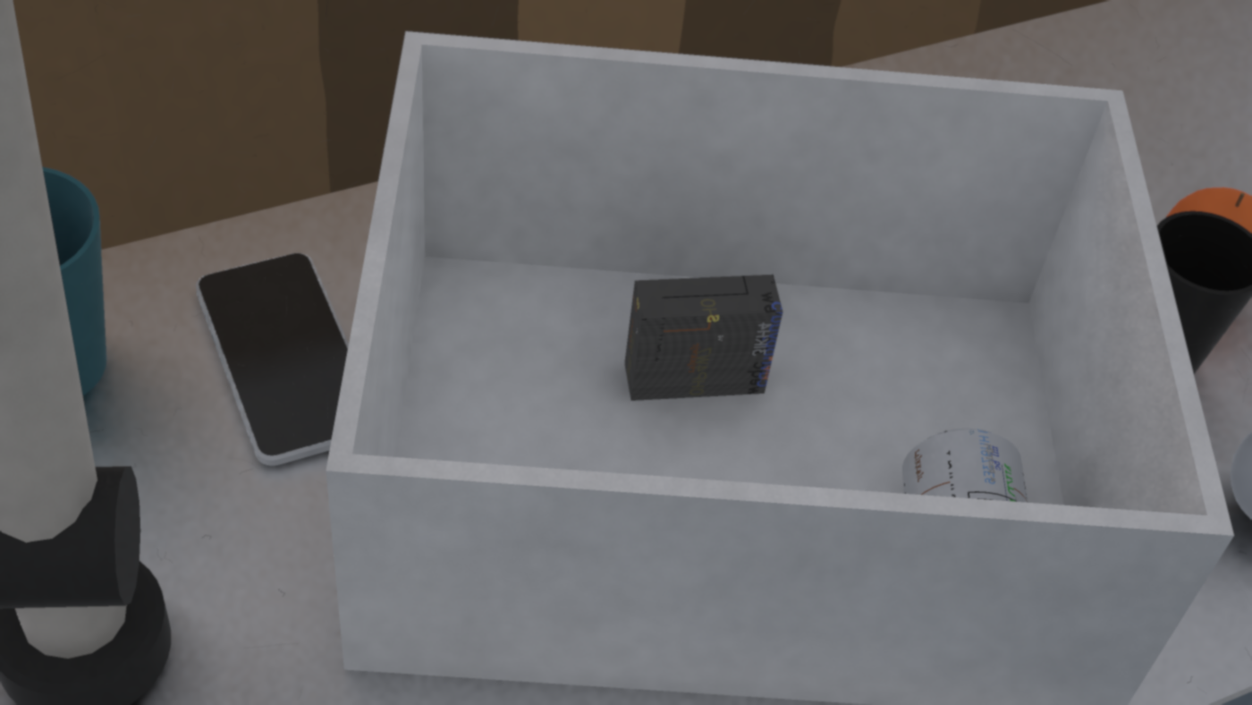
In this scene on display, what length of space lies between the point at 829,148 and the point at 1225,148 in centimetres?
37.1

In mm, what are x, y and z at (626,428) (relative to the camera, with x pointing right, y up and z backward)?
(0, -44, -965)

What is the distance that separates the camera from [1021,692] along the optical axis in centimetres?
85.0

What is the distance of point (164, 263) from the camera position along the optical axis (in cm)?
102.3

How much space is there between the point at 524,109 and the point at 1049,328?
1.118 ft

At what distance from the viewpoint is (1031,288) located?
1.046 metres

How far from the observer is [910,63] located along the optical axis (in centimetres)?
120.7

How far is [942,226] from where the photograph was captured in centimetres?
100.7

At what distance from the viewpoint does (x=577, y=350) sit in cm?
100.0

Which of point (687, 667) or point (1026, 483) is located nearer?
point (687, 667)

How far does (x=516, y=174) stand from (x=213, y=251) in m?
0.200

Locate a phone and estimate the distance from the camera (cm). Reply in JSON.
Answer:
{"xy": [278, 352], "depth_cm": 97.4}

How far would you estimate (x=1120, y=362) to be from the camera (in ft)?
2.878

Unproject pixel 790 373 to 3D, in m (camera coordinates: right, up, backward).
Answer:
(0.098, -0.013, -1.002)

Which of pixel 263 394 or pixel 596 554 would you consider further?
pixel 263 394

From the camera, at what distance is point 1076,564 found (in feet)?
2.499

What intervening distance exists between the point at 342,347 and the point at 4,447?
0.969 feet

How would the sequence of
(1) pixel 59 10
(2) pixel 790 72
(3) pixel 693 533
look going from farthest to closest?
(1) pixel 59 10
(2) pixel 790 72
(3) pixel 693 533
